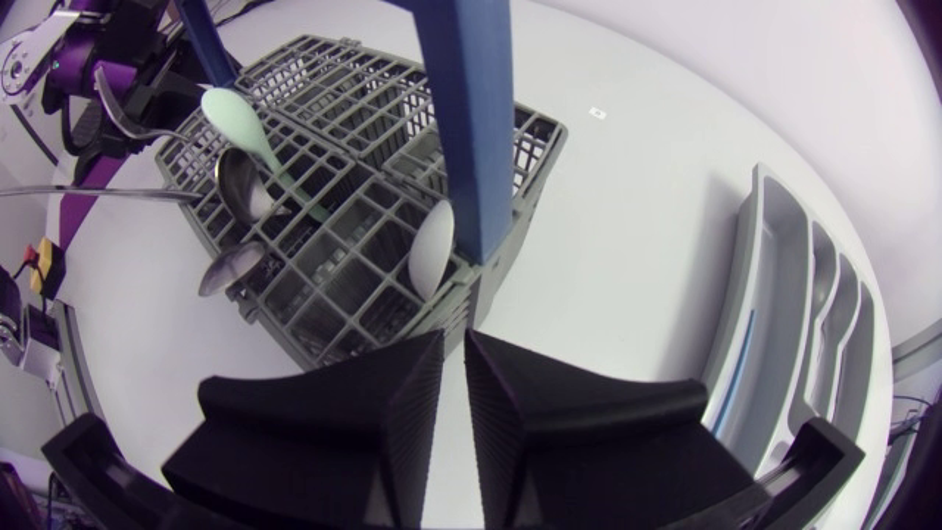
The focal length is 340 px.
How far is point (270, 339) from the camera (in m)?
0.217
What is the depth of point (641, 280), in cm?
23.6
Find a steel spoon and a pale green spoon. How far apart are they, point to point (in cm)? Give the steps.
Steel spoon: pixel (430, 243), depth ≈ 9.5 cm
Pale green spoon: pixel (239, 121), depth ≈ 10.8 cm
Gap across the image ≈ 9.6 cm
Depth gap = 10.8 - 9.5 = 1.3 cm
Distance = √(gap across the image² + depth gap²) = √(9.6² + 1.3²) = 9.7 cm
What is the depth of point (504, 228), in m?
0.110
